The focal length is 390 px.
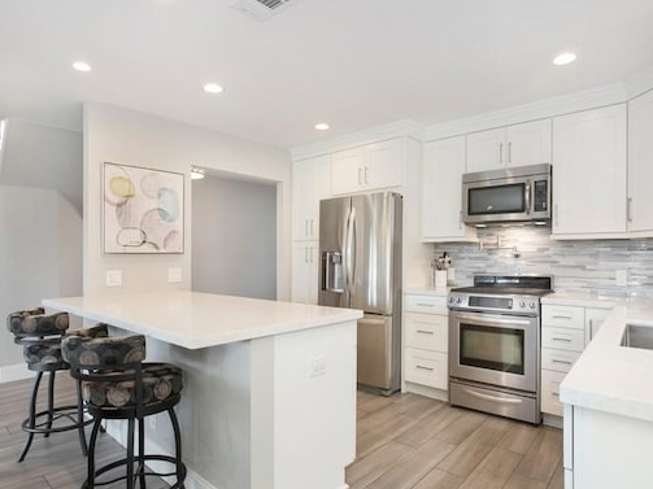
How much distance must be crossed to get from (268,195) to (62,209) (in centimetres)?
258

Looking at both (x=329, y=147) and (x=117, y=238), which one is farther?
(x=329, y=147)

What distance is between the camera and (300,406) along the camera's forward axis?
1.89 m

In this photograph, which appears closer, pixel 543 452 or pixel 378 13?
pixel 378 13

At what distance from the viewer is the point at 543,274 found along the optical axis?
3.39 meters

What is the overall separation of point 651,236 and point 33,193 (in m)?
5.71

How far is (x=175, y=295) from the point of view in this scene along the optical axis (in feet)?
10.1

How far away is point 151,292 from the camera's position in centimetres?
348

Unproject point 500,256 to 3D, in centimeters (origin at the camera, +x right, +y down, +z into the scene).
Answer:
(165, 11, 363)

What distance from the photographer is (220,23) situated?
2.13 m

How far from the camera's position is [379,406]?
327 centimetres

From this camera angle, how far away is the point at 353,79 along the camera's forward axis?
277 cm

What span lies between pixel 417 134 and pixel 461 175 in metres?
0.60

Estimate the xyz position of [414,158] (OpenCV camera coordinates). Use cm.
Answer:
(87, -84, 377)

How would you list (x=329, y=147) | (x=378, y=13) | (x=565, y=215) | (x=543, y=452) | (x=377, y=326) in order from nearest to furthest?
(x=378, y=13) → (x=543, y=452) → (x=565, y=215) → (x=377, y=326) → (x=329, y=147)

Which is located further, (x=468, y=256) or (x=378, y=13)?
(x=468, y=256)

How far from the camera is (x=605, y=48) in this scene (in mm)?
2259

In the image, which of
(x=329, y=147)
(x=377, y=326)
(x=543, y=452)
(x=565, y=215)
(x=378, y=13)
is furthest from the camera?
(x=329, y=147)

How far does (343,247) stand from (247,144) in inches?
62.5

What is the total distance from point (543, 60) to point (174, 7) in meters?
2.19

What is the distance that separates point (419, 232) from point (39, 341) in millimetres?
3125

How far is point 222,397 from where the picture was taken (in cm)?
185

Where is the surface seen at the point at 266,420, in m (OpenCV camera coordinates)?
(-0.26, 0.77, 1.74)
